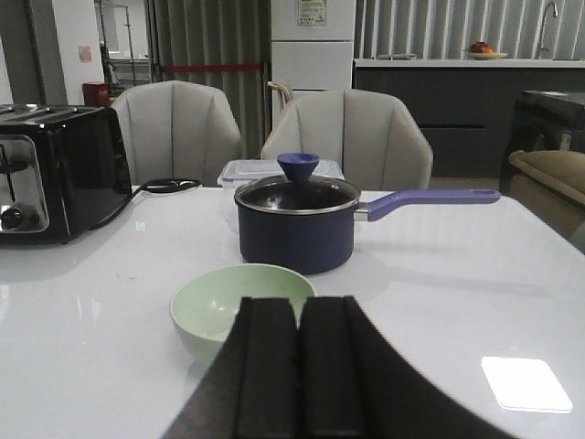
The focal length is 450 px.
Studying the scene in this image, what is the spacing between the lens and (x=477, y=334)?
0.469 m

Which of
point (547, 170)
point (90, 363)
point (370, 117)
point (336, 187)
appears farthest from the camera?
point (547, 170)

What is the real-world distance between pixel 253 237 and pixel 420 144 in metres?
0.832

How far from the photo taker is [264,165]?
80.6cm

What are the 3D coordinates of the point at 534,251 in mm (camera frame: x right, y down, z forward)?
(355, 62, 659)

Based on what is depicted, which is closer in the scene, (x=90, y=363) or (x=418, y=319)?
(x=90, y=363)

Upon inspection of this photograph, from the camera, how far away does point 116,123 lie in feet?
2.678

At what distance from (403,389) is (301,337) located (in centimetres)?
2.9

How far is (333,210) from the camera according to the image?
55.0 centimetres

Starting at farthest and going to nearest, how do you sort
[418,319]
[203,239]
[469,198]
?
[203,239] → [469,198] → [418,319]

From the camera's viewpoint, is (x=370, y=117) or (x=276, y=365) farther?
(x=370, y=117)

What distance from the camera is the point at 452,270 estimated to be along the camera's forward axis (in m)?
0.603

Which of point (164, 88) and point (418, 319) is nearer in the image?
point (418, 319)

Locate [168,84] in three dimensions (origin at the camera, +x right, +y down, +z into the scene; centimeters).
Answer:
(-43.0, -44.2, 161.0)

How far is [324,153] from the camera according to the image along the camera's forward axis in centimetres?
137.9

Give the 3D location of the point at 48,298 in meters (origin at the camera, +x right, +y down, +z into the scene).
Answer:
(-0.282, 0.105, 0.532)

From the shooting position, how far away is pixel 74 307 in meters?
0.515

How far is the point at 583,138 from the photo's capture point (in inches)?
65.30

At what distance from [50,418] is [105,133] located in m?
0.518

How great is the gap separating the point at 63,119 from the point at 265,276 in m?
0.413

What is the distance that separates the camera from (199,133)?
1.569m

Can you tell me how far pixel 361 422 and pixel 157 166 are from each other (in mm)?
1615

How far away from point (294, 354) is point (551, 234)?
29.45 inches
